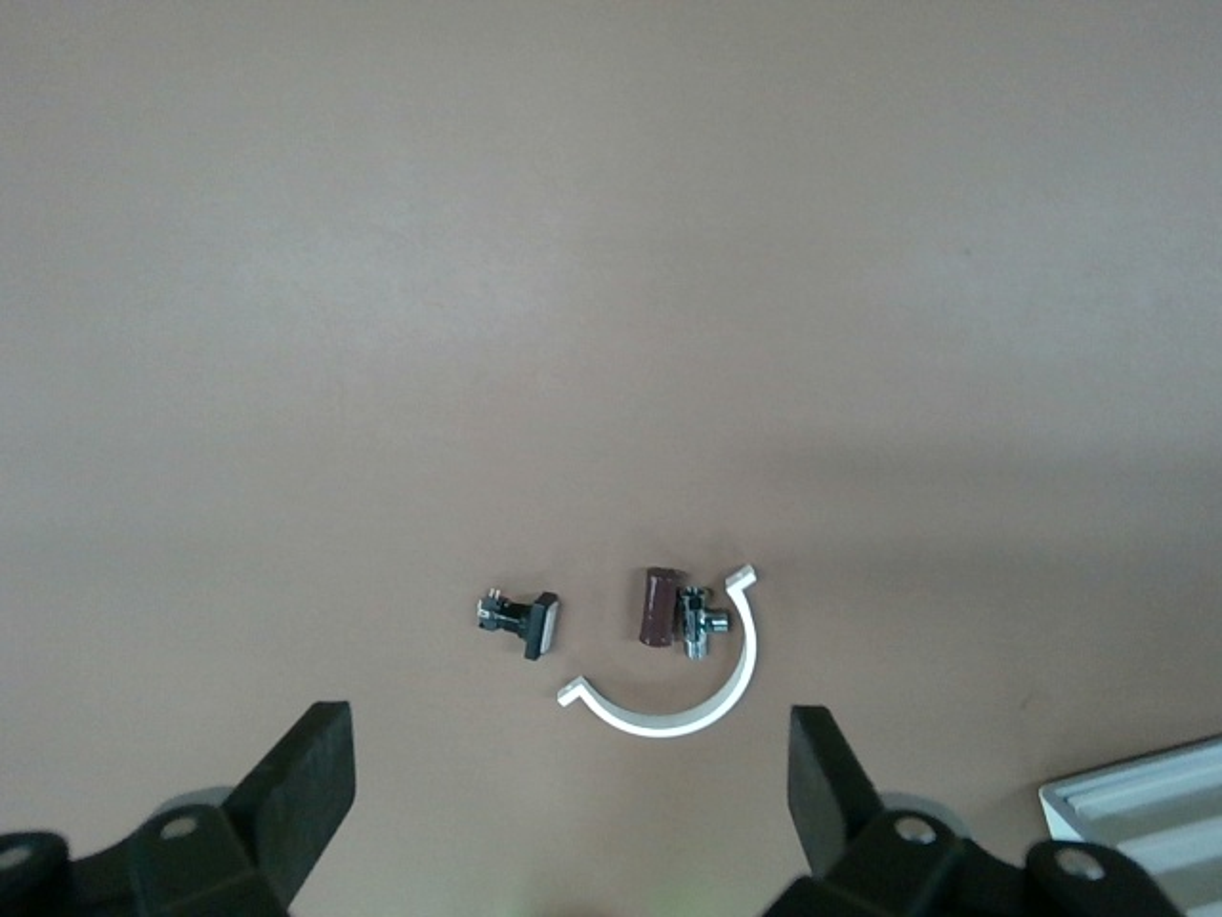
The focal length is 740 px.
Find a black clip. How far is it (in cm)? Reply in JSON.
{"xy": [526, 619], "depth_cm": 61.5}
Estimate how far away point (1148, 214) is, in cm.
57.2
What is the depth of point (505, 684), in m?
0.648
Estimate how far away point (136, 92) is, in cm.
58.2
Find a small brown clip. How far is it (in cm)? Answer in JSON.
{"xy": [659, 604], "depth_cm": 60.8}
